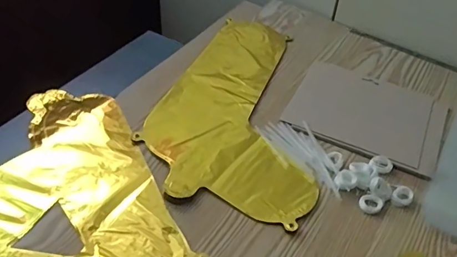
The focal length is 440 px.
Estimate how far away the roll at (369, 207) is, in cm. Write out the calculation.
Edges: (358, 203), (383, 203)
Real span ≈ 3.0 cm
Span in pixels = 383 - 358 = 25 px
Depth = focal length · real span / span in pixels = 440 · 3.0 / 25 = 52.8 cm
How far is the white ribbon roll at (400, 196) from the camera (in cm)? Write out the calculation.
Edges: (391, 196), (413, 196)
Real span ≈ 2.7 cm
Span in pixels = 413 - 391 = 22 px
Depth = focal length · real span / span in pixels = 440 · 2.7 / 22 = 54.0 cm
